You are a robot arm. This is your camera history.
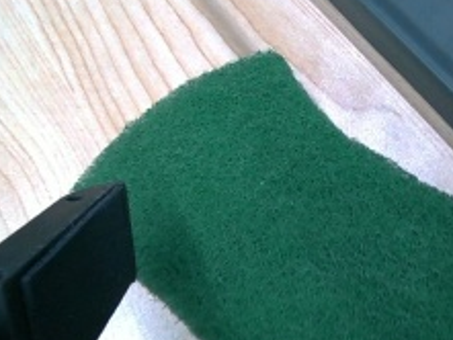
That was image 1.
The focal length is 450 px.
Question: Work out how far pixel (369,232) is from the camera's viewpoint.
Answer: Close to 10.3 cm.

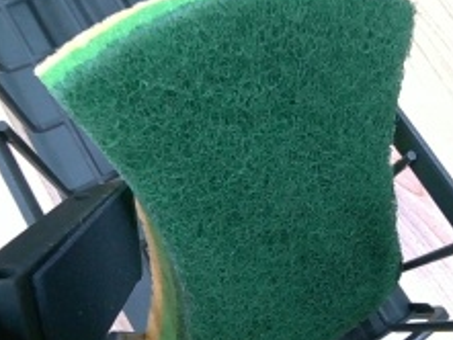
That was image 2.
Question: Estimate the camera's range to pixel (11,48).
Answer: It's about 21.3 cm away.

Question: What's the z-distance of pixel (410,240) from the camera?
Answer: Roughly 20.9 cm.

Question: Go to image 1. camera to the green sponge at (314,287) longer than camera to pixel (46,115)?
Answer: no

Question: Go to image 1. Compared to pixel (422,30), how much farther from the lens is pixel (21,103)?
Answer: Pixel (21,103) is 4.0 cm farther back.

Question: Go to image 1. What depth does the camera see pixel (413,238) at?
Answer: It's roughly 9.9 cm from the lens.

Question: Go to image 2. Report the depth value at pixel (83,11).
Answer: Close to 22.1 cm.

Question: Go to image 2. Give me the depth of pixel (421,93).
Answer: 24.0 cm from the camera.

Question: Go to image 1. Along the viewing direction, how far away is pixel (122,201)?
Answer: About 9.3 cm from the camera.

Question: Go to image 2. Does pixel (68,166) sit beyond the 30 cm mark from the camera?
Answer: no

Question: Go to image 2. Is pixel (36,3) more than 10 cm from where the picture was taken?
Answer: yes

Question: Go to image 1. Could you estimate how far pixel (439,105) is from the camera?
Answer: Close to 13.3 cm.

